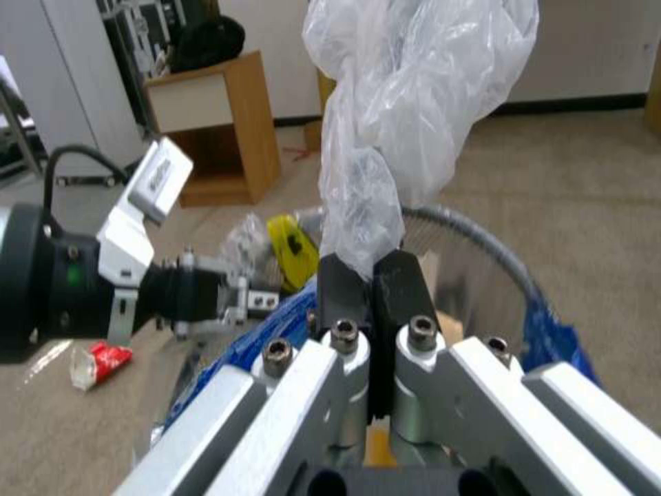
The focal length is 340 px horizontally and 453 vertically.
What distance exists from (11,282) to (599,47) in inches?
79.57

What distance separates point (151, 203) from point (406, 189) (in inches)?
7.25

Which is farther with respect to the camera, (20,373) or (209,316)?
(20,373)

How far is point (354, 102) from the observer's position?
10.9 centimetres

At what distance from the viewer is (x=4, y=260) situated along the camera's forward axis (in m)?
0.171

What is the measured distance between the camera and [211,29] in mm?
1295

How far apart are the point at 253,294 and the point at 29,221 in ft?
0.439

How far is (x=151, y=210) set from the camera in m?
0.225

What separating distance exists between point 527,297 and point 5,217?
294mm

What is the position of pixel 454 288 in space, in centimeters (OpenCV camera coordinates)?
(8.8, 2.1, 23.9)

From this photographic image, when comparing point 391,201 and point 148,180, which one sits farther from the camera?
point 148,180

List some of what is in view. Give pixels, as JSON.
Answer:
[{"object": "wooden cabinet", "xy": [214, 123]}]

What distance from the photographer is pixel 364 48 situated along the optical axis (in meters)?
0.109

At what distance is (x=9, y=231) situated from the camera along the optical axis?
178 mm

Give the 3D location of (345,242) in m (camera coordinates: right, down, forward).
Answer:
(0.005, -0.001, 0.108)

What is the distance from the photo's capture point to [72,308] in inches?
7.46

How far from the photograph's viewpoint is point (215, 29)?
130.0cm

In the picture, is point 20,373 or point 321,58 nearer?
point 321,58
